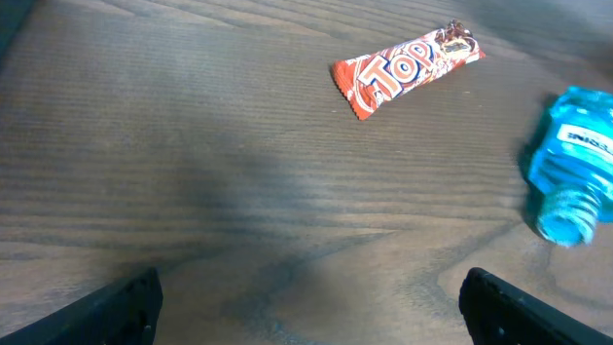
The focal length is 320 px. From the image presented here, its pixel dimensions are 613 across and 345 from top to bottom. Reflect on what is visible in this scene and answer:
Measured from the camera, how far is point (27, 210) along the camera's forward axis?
0.536 ft

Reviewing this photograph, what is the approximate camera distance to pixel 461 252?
21.9cm

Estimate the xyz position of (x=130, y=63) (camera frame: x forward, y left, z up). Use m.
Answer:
(0.219, 0.122, 0.076)

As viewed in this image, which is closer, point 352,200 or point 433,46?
point 352,200

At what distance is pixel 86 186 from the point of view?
176mm

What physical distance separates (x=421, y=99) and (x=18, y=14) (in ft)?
1.00

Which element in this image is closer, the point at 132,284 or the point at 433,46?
the point at 132,284

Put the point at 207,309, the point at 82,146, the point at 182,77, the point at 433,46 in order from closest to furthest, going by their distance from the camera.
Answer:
1. the point at 207,309
2. the point at 82,146
3. the point at 182,77
4. the point at 433,46

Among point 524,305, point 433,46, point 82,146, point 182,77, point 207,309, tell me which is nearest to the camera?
point 524,305

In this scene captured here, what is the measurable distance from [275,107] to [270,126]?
0.02 meters

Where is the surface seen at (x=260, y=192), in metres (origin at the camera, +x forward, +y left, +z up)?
(0.201, 0.029, -0.013)

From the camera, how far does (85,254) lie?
0.16m

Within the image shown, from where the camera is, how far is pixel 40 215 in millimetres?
164

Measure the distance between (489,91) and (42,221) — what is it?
0.37 m

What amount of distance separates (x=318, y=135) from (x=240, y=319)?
0.429ft

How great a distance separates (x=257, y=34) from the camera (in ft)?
0.86

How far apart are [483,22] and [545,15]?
0.13 metres

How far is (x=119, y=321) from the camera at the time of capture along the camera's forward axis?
0.08 m

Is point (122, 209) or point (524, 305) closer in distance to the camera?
point (524, 305)

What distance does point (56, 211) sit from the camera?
16.7 cm

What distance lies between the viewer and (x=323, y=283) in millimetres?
186

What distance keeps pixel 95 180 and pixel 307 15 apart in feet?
0.73

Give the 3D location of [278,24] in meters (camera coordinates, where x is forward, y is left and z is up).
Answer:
(0.275, 0.024, 0.129)
